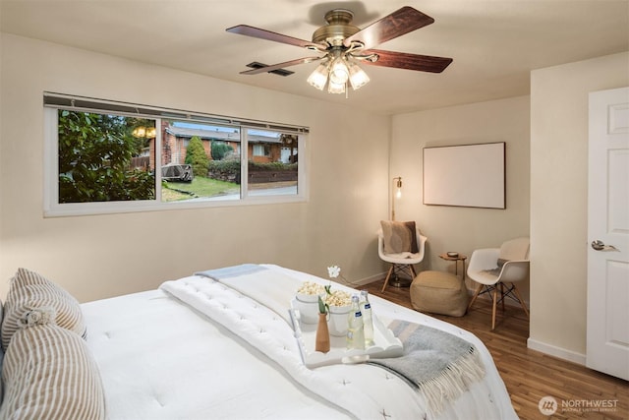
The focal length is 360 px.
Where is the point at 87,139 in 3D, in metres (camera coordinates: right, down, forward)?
(-1.74, -0.54, 2.76)

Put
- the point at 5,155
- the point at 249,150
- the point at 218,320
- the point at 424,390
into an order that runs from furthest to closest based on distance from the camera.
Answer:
the point at 249,150, the point at 5,155, the point at 218,320, the point at 424,390

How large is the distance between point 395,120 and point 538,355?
3330mm

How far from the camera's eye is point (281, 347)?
4.88 ft

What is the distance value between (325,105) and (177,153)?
1.86m

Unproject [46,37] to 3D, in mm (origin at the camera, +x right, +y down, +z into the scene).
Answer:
(-1772, -1138, 2377)

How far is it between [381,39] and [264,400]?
1.60m

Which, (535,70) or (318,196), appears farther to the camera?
(318,196)

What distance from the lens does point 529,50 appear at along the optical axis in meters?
2.56

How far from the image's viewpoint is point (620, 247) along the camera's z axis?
2539mm

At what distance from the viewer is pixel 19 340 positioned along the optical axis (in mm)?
1182

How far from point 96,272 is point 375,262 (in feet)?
11.3

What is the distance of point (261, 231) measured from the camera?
3.75 m

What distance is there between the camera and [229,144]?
362cm

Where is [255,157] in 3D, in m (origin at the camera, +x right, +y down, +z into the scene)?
(-0.64, -0.56, 3.85)

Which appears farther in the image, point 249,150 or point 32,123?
point 249,150

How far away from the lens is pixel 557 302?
297 centimetres

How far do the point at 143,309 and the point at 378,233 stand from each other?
3322 millimetres

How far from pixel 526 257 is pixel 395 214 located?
1842 millimetres

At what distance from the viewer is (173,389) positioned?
1.30 metres

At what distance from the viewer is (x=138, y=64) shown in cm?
284

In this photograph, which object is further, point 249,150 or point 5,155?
point 249,150

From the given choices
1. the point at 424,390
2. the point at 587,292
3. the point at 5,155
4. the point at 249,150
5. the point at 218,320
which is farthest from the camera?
the point at 249,150
